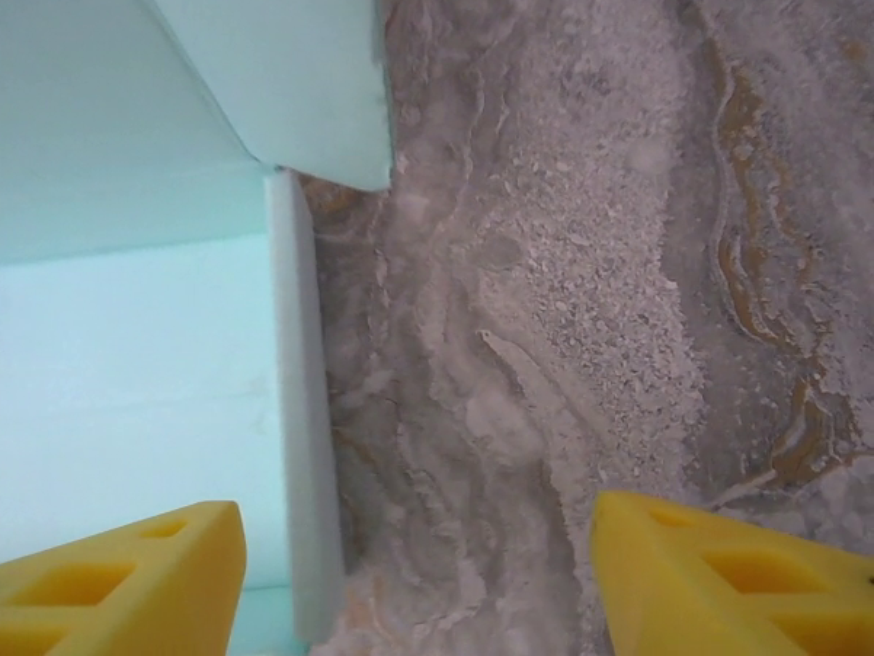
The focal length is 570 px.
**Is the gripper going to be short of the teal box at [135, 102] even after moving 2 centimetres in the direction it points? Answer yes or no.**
Yes.

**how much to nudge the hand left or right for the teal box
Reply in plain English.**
Close to 4.7 centimetres left.

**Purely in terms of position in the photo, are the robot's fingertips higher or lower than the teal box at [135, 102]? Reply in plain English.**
The robot's fingertips are lower in the photo.

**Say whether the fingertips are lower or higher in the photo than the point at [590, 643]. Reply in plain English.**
In the photo, the fingertips appear higher than the point at [590, 643].

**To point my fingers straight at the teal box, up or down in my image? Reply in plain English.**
Up from the camera's view.

